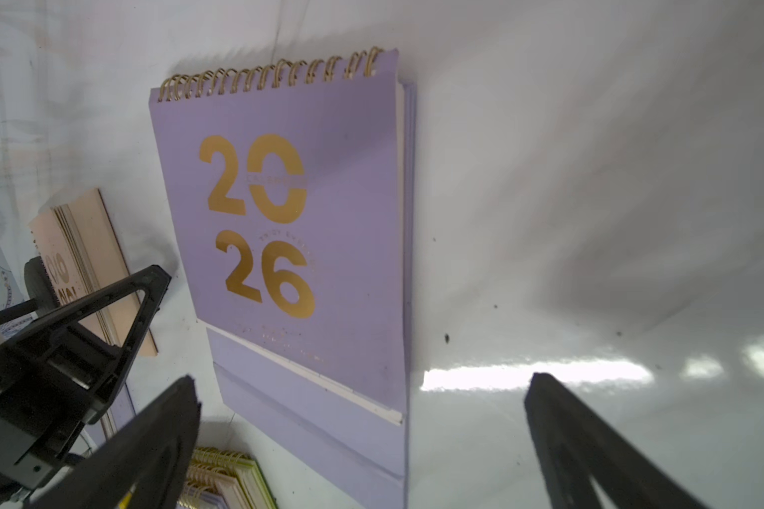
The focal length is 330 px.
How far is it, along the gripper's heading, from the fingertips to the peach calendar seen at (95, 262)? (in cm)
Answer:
Roughly 20.7 cm ahead of the tips.
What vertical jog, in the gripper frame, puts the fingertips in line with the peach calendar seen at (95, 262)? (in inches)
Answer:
It's 3.9 in down in the gripper's frame.
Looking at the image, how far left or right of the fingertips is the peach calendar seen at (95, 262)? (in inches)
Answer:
Looks like 10.3 in to the left.
